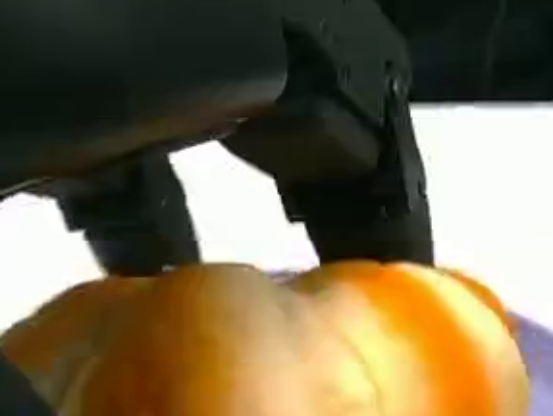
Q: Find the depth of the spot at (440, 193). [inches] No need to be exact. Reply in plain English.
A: From the lens, the spot at (440, 193) is about 16 inches away.
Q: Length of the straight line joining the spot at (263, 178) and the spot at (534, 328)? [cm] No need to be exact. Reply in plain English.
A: The straight-line distance between the spot at (263, 178) and the spot at (534, 328) is 20 centimetres.
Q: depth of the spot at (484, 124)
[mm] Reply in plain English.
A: The spot at (484, 124) sits 503 millimetres from the camera.
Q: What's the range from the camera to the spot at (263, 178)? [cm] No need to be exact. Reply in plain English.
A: From the lens, the spot at (263, 178) is about 42 centimetres away.
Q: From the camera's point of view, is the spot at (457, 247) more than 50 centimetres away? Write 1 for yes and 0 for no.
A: 0
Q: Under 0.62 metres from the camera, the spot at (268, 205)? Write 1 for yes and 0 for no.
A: 1
